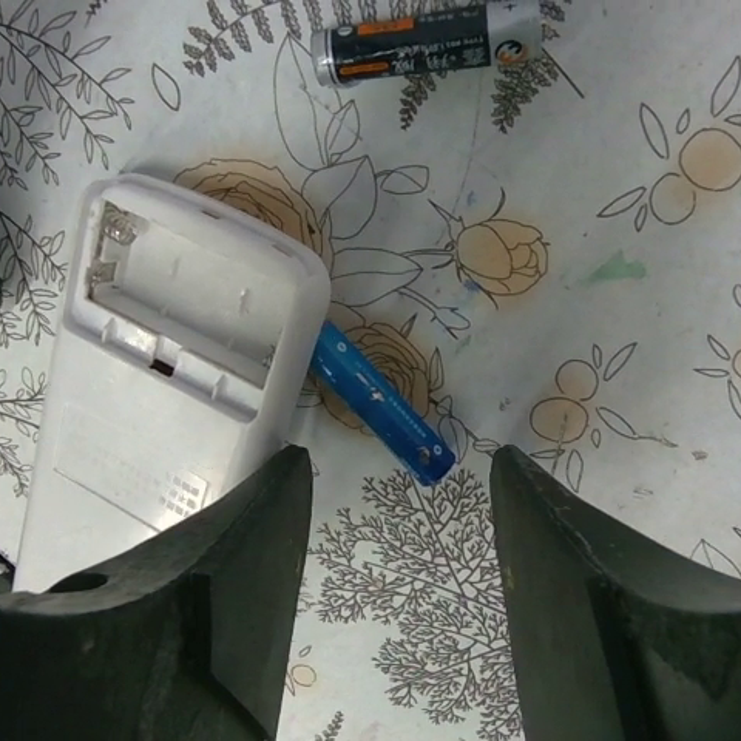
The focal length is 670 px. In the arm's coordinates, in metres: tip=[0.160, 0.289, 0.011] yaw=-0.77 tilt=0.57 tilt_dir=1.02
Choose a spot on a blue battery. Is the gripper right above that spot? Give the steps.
Blue battery: pixel (383, 405)
Where the gripper would land: (399, 460)
Offset right in the image ≈ -0.003 m
Offset up in the image ≈ 0.013 m
Image right, in the arm's axes = (cos(yaw), sin(yaw)) = (cos(-0.77), sin(-0.77)) = (0.718, -0.696)
Image up, in the arm's axes = (-sin(yaw), cos(yaw)) = (0.696, 0.718)
Move = offset right * image right + offset up * image up = -0.003 * (0.718, -0.696) + 0.013 * (0.696, 0.718) = (0.007, 0.011) m
Target = tip + move = (0.160, 0.289) + (0.007, 0.011) = (0.167, 0.300) m
Length of the move = sqrt(0.007^2 + 0.011^2) = 0.013 m
Lined up (within 0.02 m)? 0.013 < 0.02, so yes
